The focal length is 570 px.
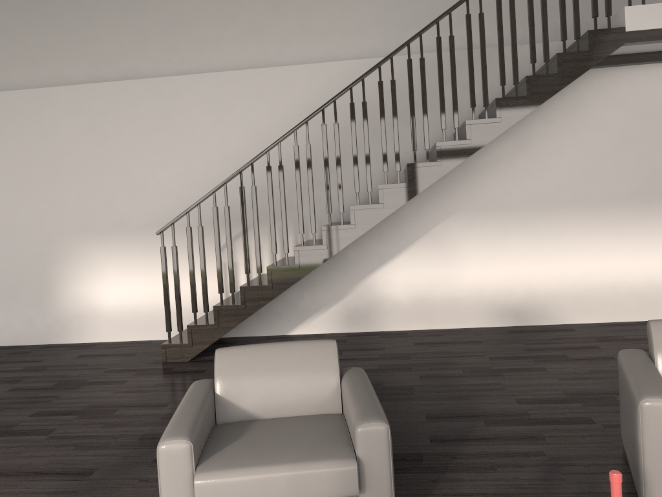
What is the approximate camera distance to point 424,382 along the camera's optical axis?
4.47 metres

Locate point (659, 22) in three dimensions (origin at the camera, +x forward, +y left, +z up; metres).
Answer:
(4.99, -2.86, 1.77)

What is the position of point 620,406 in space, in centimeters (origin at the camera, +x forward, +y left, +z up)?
(302, -153, -95)

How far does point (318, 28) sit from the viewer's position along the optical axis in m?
7.29

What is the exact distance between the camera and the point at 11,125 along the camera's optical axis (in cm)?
672

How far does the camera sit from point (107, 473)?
3221 mm

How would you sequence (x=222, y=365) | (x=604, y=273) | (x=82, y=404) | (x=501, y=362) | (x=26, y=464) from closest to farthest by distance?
(x=222, y=365), (x=26, y=464), (x=82, y=404), (x=501, y=362), (x=604, y=273)

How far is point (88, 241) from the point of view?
6.68 m

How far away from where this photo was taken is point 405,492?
2.80 m

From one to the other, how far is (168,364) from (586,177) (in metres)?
4.68

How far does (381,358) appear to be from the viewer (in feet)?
17.2

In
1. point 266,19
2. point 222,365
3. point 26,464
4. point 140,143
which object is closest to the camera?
point 222,365

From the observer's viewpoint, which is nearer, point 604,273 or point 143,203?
point 604,273

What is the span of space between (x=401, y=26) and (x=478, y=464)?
5.59 metres

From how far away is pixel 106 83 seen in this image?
21.6 feet

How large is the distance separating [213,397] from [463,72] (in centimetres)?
460

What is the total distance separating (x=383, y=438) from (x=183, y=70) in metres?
6.31

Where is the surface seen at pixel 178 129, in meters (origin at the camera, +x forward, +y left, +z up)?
(6.51, 1.74, 1.10)

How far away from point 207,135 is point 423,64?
260 centimetres

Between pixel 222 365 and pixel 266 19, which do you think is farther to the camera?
pixel 266 19

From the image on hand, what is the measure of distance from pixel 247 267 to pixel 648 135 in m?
4.36

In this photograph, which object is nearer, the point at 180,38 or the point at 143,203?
the point at 143,203

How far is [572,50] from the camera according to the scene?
18.0ft
